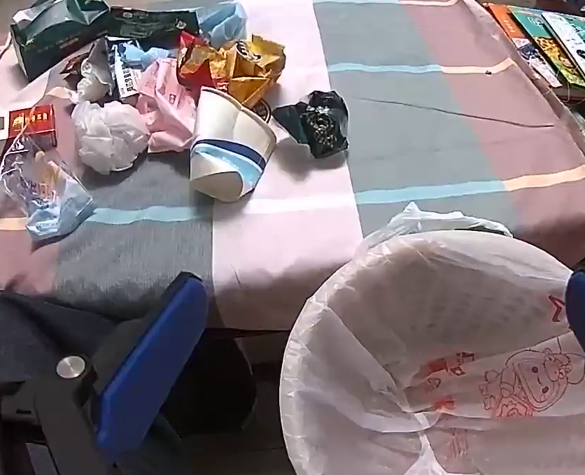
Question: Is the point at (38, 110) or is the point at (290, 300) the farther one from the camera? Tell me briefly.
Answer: The more distant is the point at (38, 110).

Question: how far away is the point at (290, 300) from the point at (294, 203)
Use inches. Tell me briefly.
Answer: Around 3.5 inches.

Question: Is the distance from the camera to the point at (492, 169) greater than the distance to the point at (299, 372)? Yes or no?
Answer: Yes

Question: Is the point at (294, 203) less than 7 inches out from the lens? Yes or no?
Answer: No

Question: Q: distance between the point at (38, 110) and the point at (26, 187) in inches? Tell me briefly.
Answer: I get 4.8 inches.

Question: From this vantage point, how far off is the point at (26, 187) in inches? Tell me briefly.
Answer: The camera is 15.2 inches from the point at (26, 187).

